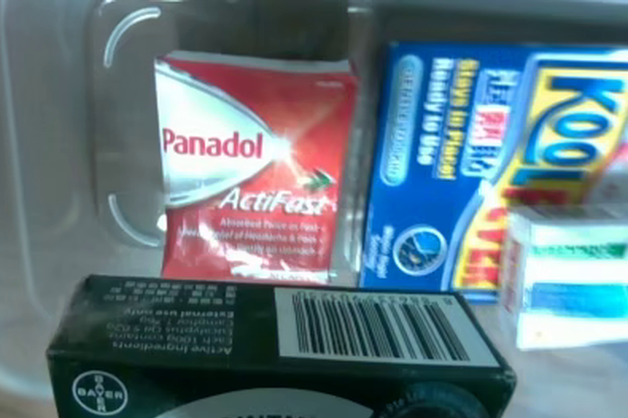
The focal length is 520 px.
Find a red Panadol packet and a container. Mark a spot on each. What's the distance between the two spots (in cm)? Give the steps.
Red Panadol packet: at (255, 113), depth: about 18.1 cm
Container: at (29, 78), depth: about 21.6 cm
Offset in the image plane: about 9.9 cm
Depth offset = 21.6 - 18.1 = 3.5 cm
Distance = sqrt(offset in the image plane^2 + depth offset^2) = sqrt(9.9^2 + 3.5^2) = 10.5 cm
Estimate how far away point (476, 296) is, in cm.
21.8
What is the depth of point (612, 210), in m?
0.188
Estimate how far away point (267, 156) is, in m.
0.187
